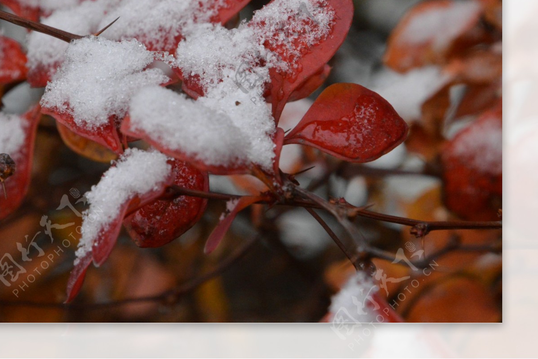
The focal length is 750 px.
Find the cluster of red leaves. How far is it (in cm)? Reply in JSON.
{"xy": [187, 170], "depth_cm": 9.7}
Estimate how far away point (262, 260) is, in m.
0.12
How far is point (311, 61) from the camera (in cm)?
9.4
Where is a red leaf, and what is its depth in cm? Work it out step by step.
Position in the image: (108, 234)
Edges: (65, 300), (170, 173)
Apparent span = √((170 - 65)² + (300 - 173)²) = 165 px
Physical span ≈ 2.0 cm
Depth = focal length · physical span / apparent span = 750 · 2.0 / 165 = 9.1 cm
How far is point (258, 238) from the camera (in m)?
0.12
